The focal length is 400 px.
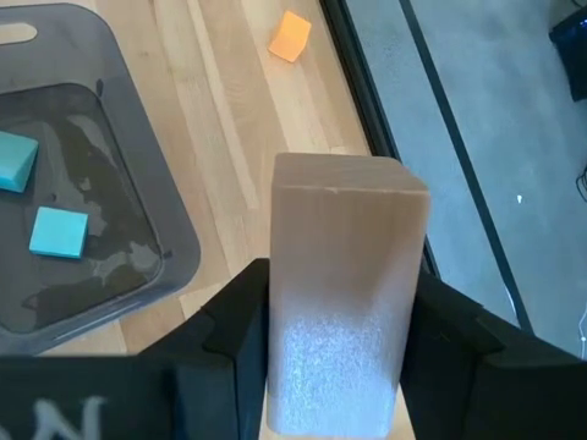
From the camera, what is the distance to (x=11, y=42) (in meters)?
0.26

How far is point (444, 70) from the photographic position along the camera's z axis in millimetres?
1893

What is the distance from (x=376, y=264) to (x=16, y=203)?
302mm

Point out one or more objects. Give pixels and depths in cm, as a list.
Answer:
- tan block (347, 276): 7.7 cm

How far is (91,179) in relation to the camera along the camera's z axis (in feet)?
1.01

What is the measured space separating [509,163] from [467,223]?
477 millimetres

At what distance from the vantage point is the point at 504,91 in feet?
6.82

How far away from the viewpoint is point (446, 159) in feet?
5.84

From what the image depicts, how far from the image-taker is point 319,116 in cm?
42.2

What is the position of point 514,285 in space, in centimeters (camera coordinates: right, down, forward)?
(101.5, 30.0, 183.5)

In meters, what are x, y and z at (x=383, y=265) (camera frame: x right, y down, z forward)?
(0.017, 0.009, 0.076)

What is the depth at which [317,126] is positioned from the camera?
0.42 metres

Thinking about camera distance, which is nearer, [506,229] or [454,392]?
[454,392]

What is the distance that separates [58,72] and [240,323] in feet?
1.04

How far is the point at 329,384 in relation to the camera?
0.09m

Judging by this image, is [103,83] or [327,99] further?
[327,99]

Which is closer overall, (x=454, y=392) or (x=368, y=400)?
(x=454, y=392)

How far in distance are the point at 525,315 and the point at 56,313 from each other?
2.02m
